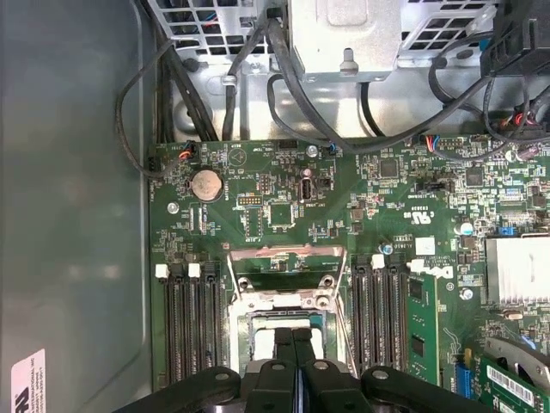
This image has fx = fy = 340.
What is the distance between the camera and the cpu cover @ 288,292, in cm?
Depth: 22.3 cm.

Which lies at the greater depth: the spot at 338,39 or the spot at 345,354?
That's the spot at 345,354.

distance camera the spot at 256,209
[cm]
It's 22.9 cm away.

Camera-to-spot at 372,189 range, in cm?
It's 22.9 cm away.

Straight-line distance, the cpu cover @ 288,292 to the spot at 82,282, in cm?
Somewhere around 12.0 cm.

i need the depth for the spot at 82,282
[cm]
Its depth is about 15.3 cm.

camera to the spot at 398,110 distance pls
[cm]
Around 24.5 cm.

